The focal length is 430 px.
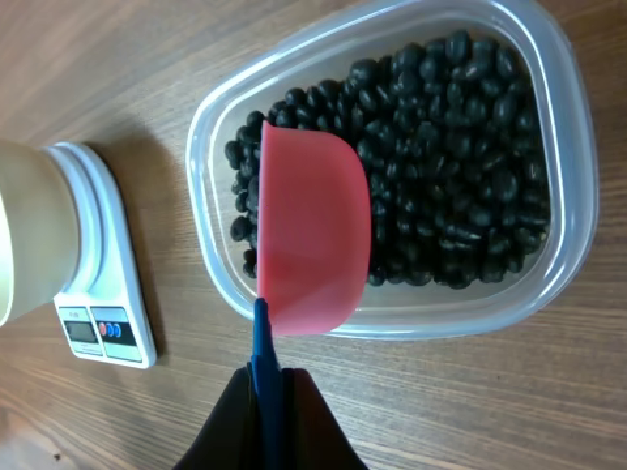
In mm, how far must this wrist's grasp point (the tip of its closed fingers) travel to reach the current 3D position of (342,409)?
197

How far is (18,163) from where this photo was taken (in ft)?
1.01

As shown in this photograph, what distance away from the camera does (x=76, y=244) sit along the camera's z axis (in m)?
0.34

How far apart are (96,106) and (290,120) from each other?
0.27 metres

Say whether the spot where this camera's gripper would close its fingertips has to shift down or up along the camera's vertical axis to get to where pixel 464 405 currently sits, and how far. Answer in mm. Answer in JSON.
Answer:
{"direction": "down", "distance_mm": 55}

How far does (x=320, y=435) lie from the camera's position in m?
0.06

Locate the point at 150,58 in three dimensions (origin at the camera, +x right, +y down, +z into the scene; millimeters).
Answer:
(-128, -139, 321)

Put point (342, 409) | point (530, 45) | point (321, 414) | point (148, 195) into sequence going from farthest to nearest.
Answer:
point (148, 195)
point (342, 409)
point (530, 45)
point (321, 414)

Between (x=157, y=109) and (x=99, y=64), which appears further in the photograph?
(x=99, y=64)

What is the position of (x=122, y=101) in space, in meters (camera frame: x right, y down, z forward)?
(-0.165, -0.116, 0.351)

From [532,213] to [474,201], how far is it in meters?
0.02

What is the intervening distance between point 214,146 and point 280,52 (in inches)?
2.43

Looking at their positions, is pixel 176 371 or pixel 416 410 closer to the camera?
pixel 416 410

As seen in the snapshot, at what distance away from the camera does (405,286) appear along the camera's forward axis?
18.8 centimetres

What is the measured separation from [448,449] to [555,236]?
159 mm

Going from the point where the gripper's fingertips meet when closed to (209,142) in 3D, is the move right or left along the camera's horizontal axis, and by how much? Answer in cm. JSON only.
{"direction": "left", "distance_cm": 4.3}

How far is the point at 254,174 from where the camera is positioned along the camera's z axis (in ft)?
0.68

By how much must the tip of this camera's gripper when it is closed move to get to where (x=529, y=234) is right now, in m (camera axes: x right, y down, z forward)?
(0.080, -0.035, 0.053)

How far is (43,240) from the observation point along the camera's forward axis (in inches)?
12.20

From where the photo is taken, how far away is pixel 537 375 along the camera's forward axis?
0.679 feet

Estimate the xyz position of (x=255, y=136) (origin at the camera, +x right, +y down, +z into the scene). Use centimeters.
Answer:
(-2.9, -4.8, 20.6)

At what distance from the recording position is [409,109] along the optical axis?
0.17m

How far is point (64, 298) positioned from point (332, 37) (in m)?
0.40

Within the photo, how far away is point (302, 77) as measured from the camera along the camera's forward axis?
18.2 cm

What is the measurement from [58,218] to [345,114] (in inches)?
10.39

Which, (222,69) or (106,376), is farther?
(106,376)

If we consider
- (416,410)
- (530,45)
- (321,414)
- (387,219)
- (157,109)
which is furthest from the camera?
(157,109)
